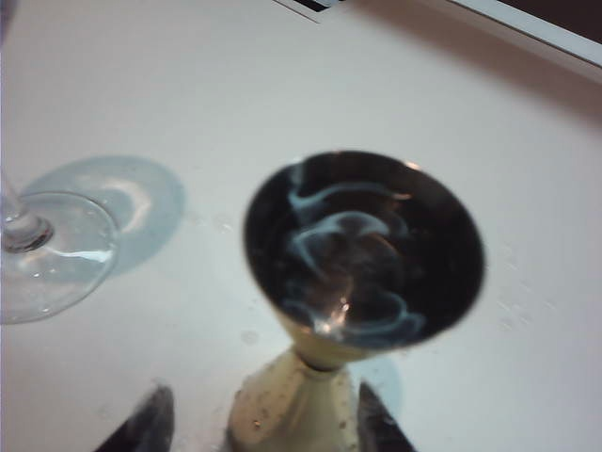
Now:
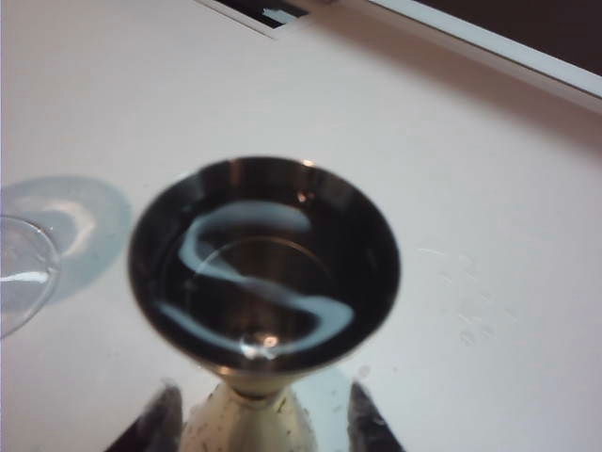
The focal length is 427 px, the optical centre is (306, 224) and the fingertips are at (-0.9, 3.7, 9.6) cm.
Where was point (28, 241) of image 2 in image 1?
[90, 217]
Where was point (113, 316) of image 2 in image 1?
[170, 291]
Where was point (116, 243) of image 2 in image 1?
[171, 222]
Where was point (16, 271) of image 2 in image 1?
[78, 247]
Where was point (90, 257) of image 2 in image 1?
[147, 234]
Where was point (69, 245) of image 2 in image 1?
[127, 222]
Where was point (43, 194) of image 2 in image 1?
[102, 173]
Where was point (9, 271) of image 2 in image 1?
[73, 246]
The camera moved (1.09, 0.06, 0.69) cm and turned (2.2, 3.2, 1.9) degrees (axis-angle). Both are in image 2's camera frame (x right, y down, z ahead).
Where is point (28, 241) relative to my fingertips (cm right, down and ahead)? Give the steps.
Same point in image 1: (90, 217)
Lens distortion: small
With the camera's turn undone = (90, 217) rotated by (-2.2, -3.2, -1.9) degrees = (59, 241)
Shift in x = 59 - 28 = 31 px
Pixels from centre = 59 - 306 = -247 px
Depth = (focal length × move right - pixels from centre × move ahead) / shift = (427 × 1.09 - (-247) × 0.69) / 31 = (465.43 - (-170.43)) / 31 = 635.86 / 31 = 20.5 cm
Right of the camera = (x - centre x) × depth / focal length = (28 - 306) × 20.5 / 427 = -13.3 cm
Down from the camera = (y - centre y) × depth / focal length = (241 - 224) × 20.5 / 427 = 0.8 cm
From the fingertips = (right, down, depth) - fingertips = (-13.3, 0.8, 20.5) - (-0.9, 3.7, 9.6) = (-12.4, -2.9, 10.9) cm
Would the fingertips close on that exact spot? no
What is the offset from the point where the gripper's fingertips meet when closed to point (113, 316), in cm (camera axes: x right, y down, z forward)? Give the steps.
Same point in image 1: (170, 291)
Lens distortion: small
With the camera's turn undone = (170, 291) rotated by (-2.2, -3.2, -1.9) degrees = (145, 314)
Shift in x = 145 - 113 = 32 px
Pixels from centre = 145 - 306 = -161 px
Depth = (focal length × move right - pixels from centre × move ahead) / shift = (427 × 1.09 - (-161) × 0.69) / 32 = (465.43 - (-111.09)) / 32 = 576.52 / 32 = 18.0 cm
Right of the camera = (x - centre x) × depth / focal length = (113 - 306) × 18.0 / 427 = -8.1 cm
Down from the camera = (y - centre y) × depth / focal length = (316 - 224) × 18.0 / 427 = 3.9 cm
From the fingertips = (right, down, depth) - fingertips = (-8.1, 3.9, 18.0) - (-0.9, 3.7, 9.6) = (-7.2, 0.2, 8.4) cm
Would the fingertips close on that exact spot? no
